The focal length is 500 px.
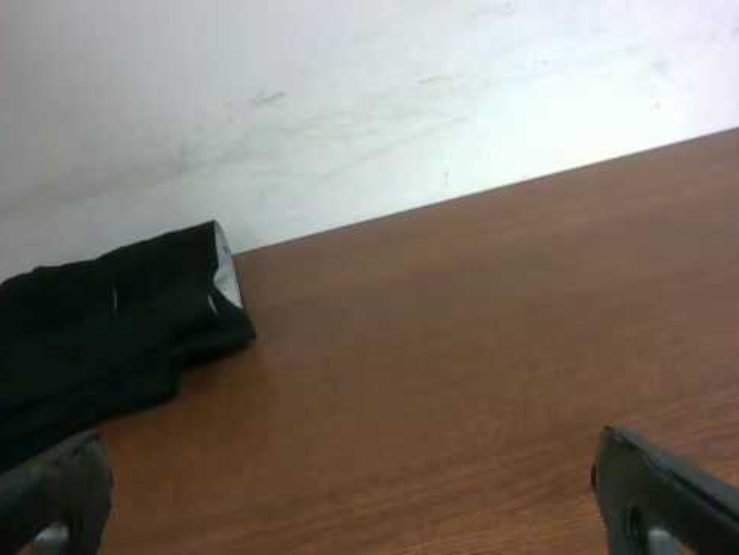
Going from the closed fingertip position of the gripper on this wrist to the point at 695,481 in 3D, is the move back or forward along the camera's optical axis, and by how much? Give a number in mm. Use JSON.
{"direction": "back", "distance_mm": 24}

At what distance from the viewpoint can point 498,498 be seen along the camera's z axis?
270mm

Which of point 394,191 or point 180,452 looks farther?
point 394,191

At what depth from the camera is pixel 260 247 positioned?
2.082 feet

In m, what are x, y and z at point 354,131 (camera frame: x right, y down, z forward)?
(-0.017, -0.169, 0.579)

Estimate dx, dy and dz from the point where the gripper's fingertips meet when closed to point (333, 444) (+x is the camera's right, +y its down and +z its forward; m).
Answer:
(-0.021, 0.076, 0.233)

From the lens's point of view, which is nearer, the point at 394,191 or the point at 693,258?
the point at 693,258

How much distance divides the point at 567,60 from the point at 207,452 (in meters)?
0.545

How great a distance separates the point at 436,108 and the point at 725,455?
439mm

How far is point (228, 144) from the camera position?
0.570 meters

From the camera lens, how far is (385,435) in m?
0.325

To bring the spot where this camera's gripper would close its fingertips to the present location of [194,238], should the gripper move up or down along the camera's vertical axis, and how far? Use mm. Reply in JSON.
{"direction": "up", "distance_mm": 77}

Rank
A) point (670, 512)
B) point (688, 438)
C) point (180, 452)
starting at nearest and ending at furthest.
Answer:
1. point (670, 512)
2. point (688, 438)
3. point (180, 452)

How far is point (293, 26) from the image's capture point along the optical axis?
20.56 inches

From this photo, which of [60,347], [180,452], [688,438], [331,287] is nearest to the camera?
[688,438]

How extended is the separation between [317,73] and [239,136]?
114 millimetres

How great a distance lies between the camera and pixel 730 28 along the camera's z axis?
0.569m

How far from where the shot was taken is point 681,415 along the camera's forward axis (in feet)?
0.949

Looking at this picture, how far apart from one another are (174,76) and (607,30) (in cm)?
47.7

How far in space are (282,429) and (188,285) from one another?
0.582 ft

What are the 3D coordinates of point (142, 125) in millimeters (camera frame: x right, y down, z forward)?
(-254, -170, 550)

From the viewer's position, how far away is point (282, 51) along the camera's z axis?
53.2cm

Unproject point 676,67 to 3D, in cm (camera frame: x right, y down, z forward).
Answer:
(35.6, -24.4, 58.4)

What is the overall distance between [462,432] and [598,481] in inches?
8.86

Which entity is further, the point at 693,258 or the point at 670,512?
the point at 693,258

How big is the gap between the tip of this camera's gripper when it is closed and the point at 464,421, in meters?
0.242

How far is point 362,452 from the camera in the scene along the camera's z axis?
31.7cm
